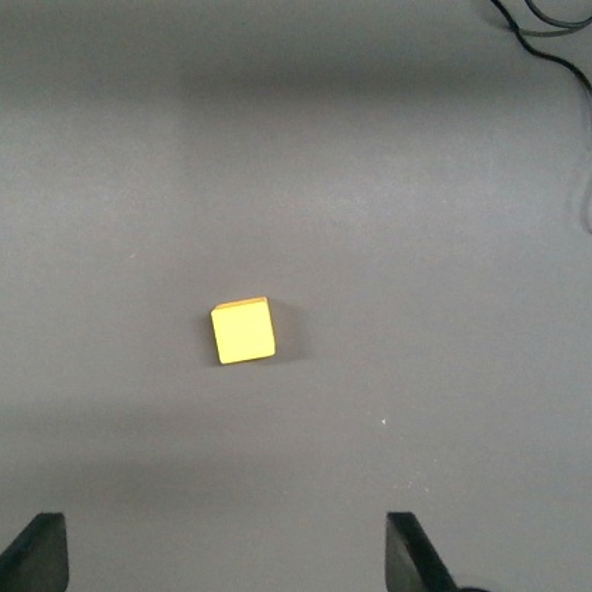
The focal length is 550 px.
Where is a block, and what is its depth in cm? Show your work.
Position in the image: (242, 324)
Edges: (238, 301), (248, 359)
Span in pixels = √((248 − 238)² + (359 − 301)²) = 59 px
Physical span ≈ 5.3 cm
Distance = focal length × physical span / span in pixels = 550 × 5.3 / 59 = 49.4 cm
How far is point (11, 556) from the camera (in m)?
0.12
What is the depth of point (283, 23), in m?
0.50
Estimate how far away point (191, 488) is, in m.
0.57
